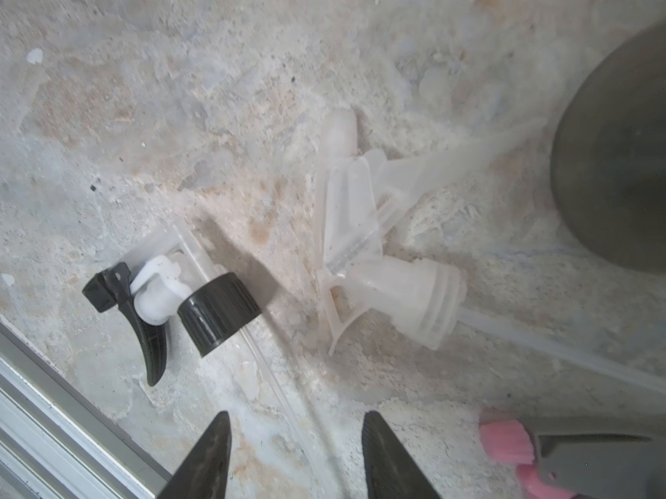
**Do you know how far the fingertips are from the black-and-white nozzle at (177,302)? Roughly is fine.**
7 centimeters.

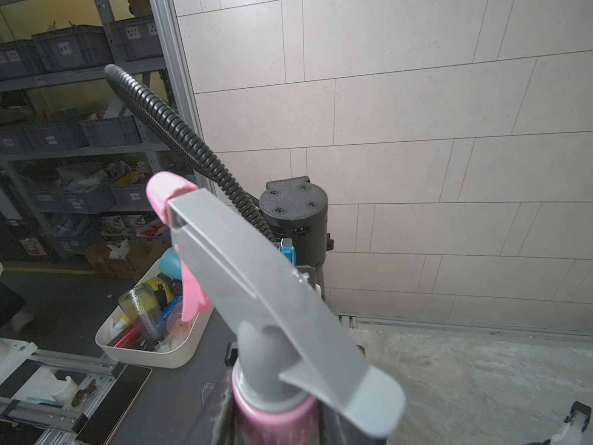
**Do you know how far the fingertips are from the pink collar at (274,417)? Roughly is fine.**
2 centimeters.

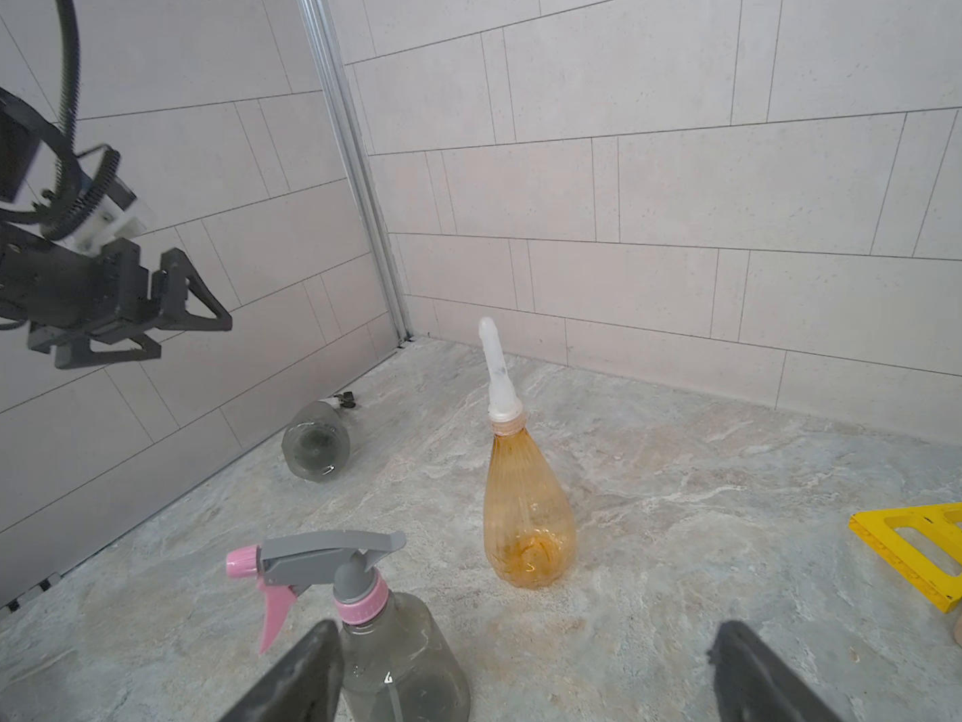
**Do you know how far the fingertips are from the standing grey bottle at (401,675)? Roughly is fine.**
25 centimeters.

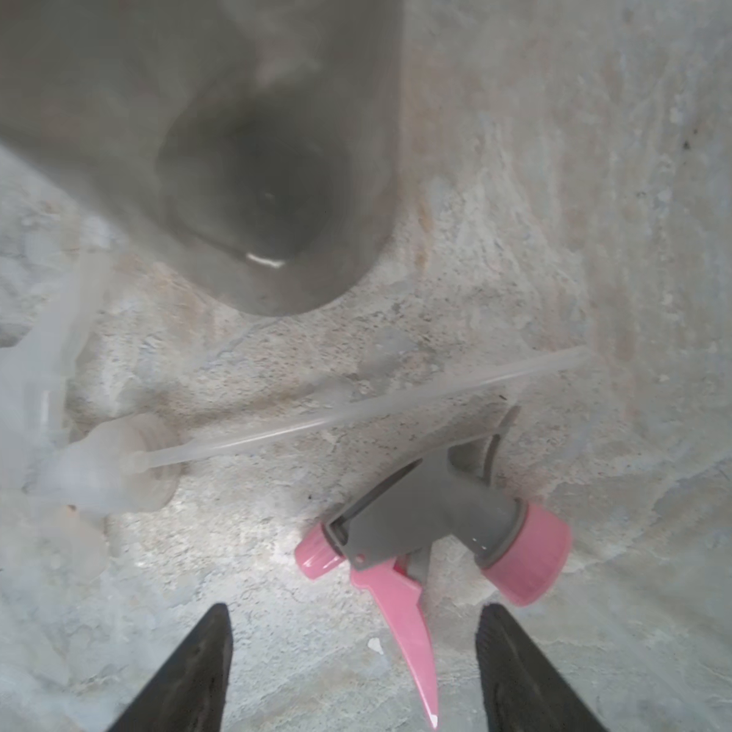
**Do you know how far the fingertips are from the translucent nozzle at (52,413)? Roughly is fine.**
13 centimeters.

